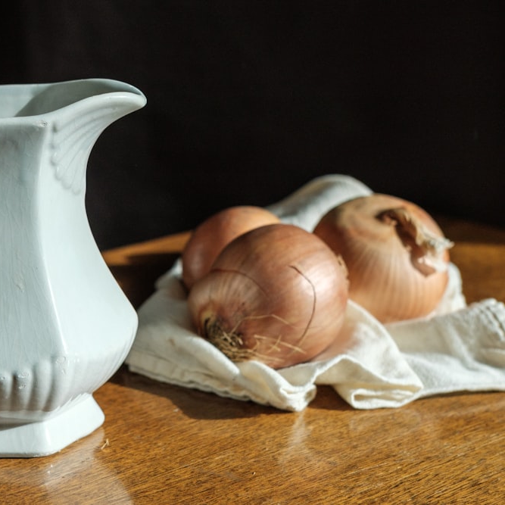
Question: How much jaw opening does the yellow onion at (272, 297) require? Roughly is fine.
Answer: Around 8 cm

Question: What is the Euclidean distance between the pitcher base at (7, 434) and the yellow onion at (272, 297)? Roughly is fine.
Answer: Around 18 cm

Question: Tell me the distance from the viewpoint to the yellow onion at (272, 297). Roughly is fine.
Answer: Around 74 cm

